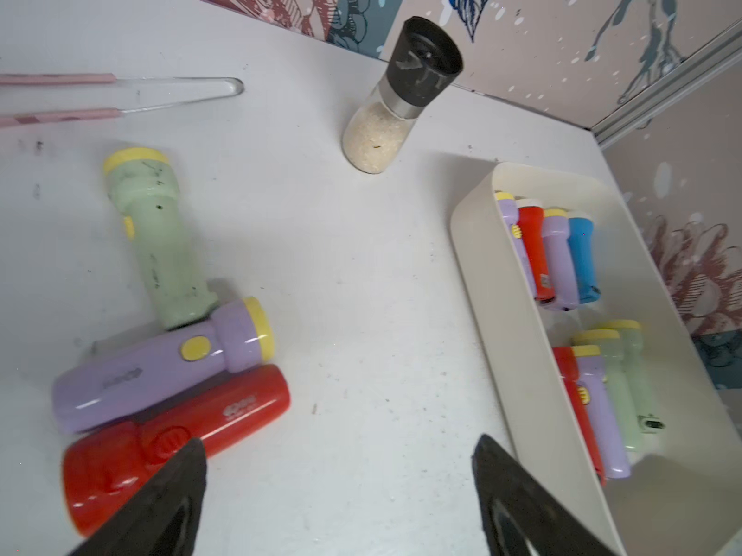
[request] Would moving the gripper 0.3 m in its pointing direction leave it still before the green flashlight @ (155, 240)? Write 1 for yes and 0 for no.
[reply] 0
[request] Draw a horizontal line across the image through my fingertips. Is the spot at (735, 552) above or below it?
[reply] Below.
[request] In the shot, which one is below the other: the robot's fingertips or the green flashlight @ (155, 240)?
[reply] The robot's fingertips.
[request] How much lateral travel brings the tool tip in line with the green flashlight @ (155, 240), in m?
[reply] Left 0.12 m.
